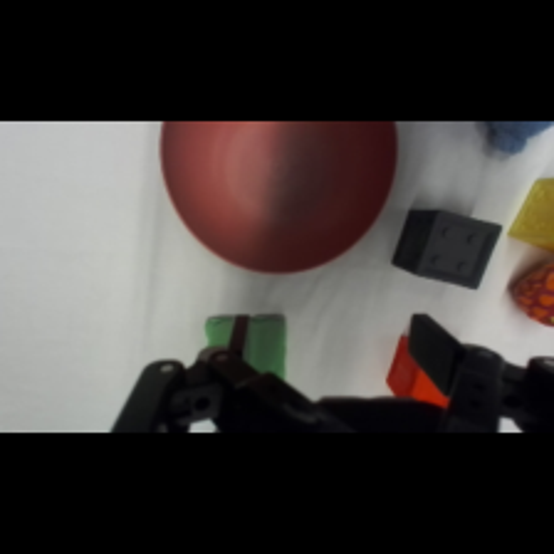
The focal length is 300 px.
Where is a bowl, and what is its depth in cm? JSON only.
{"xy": [280, 191], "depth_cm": 28.1}
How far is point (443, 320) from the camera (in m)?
0.311
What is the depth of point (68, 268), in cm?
29.9
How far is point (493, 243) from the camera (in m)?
0.242
